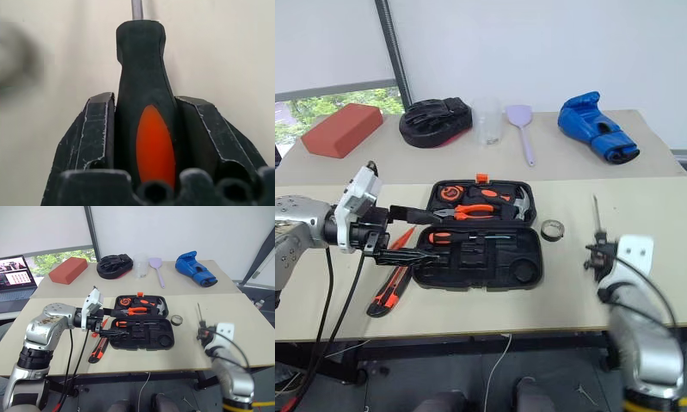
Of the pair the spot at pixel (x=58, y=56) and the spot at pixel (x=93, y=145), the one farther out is the spot at pixel (x=58, y=56).
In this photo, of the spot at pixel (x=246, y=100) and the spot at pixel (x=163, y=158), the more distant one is the spot at pixel (x=246, y=100).
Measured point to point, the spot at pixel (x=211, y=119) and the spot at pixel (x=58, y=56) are 0.10 metres apart.
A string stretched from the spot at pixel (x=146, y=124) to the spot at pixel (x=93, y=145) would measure 0.02 metres.
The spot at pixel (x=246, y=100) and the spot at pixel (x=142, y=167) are 0.07 metres apart.
